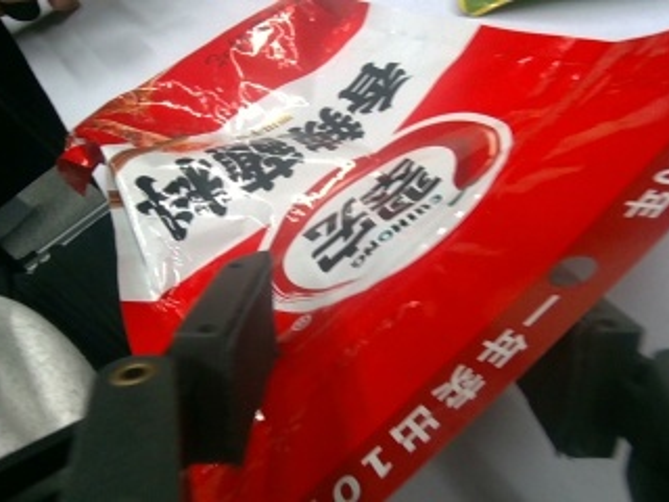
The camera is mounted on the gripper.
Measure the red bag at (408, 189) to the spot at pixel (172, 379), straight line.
0.084 metres
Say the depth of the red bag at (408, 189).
0.125 metres
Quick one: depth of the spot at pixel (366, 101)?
0.172 metres
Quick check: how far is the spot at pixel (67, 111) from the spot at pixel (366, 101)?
0.190 metres
